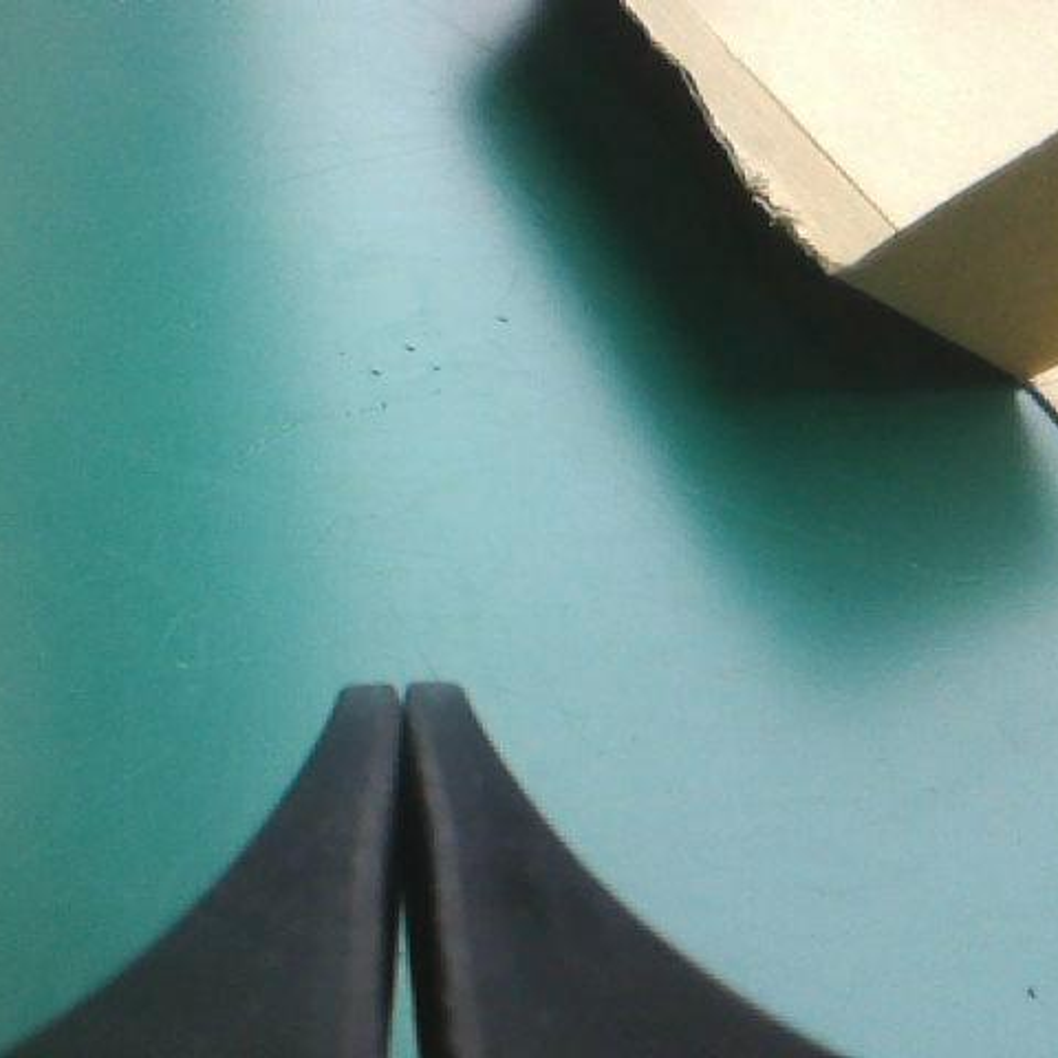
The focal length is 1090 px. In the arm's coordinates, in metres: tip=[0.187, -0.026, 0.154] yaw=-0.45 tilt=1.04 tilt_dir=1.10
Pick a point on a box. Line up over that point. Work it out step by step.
Box: pixel (935, 155)
Spot straight below the gripper: (394, 992)
Offset right in the picture: about 0.170 m
Offset up in the picture: about 0.236 m
Picture right, in the arm's axes = (cos(yaw), sin(yaw)) = (cos(-0.45), sin(-0.45)) = (0.900, -0.435)
Picture up, in the arm's axes = (-sin(yaw), cos(yaw)) = (0.435, 0.900)
Move = offset right * picture right + offset up * picture up = 0.170 * (0.900, -0.435) + 0.236 * (0.435, 0.900) = (0.256, 0.138) m
Target = tip + move = (0.187, -0.026) + (0.256, 0.138) = (0.443, 0.112) m
Distance to move = sqrt(0.256^2 + 0.138^2) = 0.291 m
Lined up before the move (within 0.02 m)? 0.291 >= 0.02, so no
